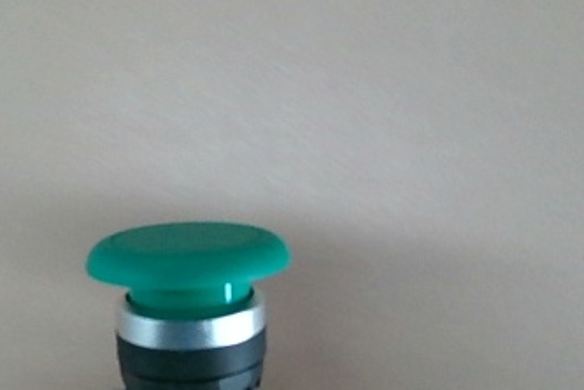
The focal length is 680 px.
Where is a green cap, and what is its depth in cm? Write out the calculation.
Pixel: (183, 269)
Endpoints: (88, 270), (277, 270)
Size in the image = 277 - 88 = 189 px
True size ≈ 3.7 cm
Depth = focal length × true size / size in the image = 680 × 3.7 / 189 = 13.3 cm
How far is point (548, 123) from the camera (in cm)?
29.5
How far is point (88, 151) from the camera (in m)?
0.30
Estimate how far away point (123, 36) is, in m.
0.29
